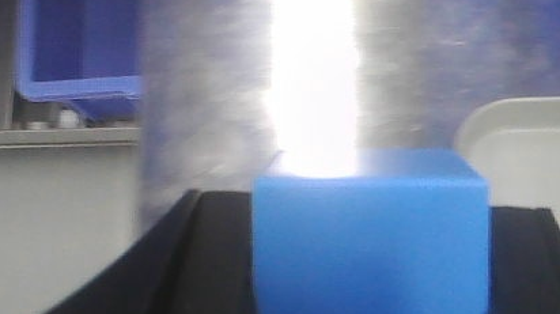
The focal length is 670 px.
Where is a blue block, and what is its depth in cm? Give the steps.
Pixel: (371, 257)
Opposite edges: (256, 282), (487, 280)
Span in the image = sqrt((487 - 256)^2 + (282 - 280)^2) = 231 px
Actual span: about 3.2 cm
Distance from the camera = focal length * actual span / span in the image = 670 * 3.2 / 231 = 9.3 cm
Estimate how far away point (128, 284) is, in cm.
8.5
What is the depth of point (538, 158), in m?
0.32
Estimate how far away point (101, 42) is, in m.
0.93
